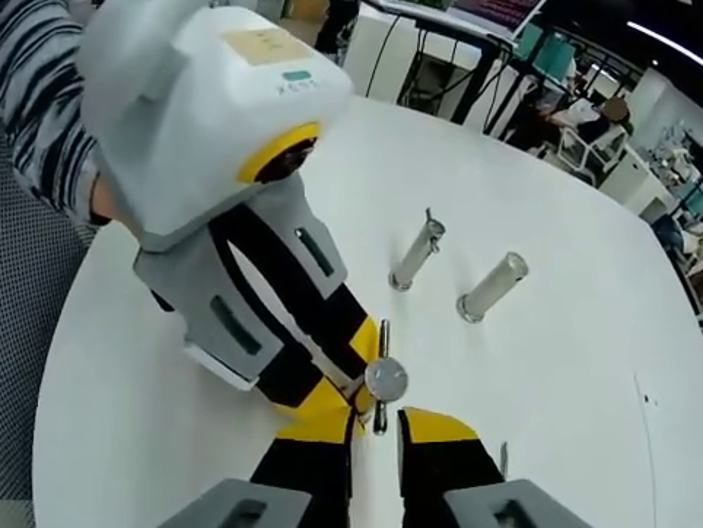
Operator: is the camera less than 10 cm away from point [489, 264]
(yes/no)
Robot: No.
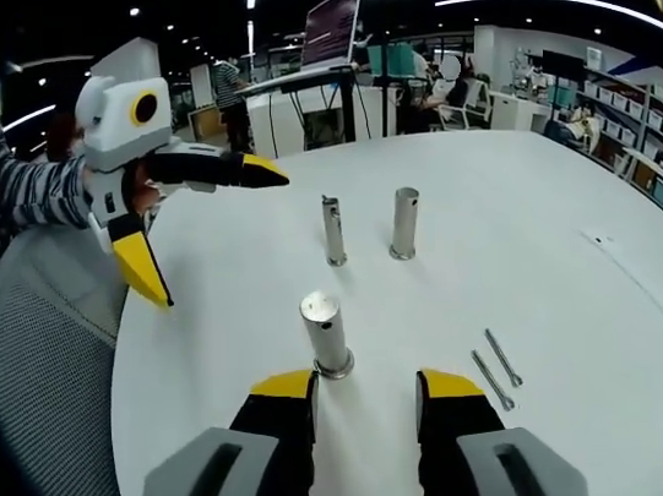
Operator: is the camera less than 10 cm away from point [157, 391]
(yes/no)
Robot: No.
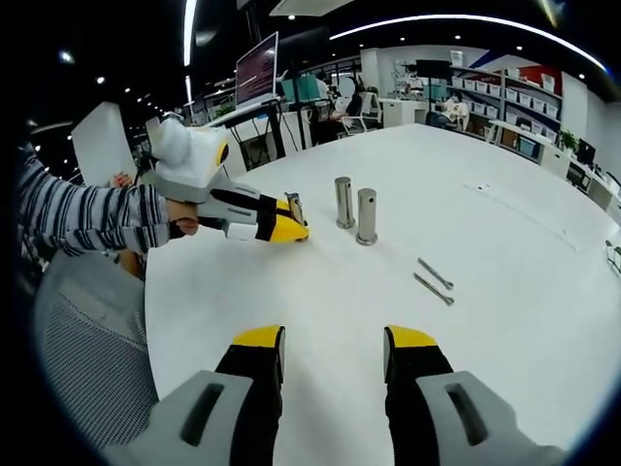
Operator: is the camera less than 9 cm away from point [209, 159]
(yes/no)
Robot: No.
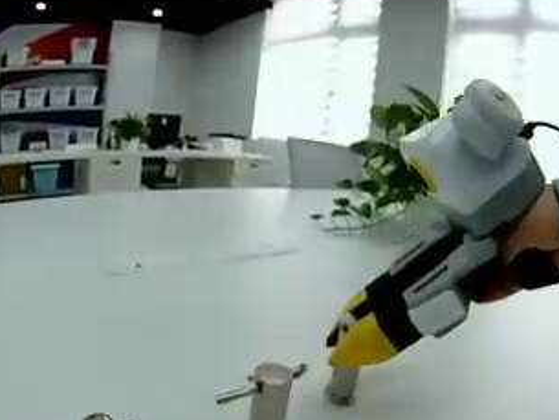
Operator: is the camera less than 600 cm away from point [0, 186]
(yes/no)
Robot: Yes.
